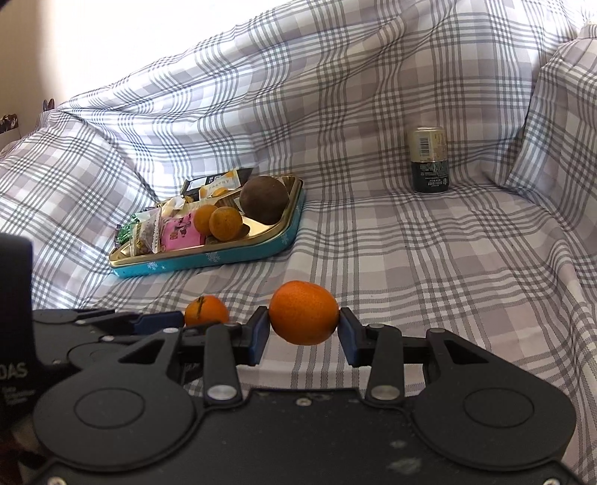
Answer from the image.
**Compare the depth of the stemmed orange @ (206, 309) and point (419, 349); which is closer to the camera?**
Point (419, 349)

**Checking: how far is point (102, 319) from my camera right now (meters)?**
0.151 meters

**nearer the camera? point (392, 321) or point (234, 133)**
Point (392, 321)

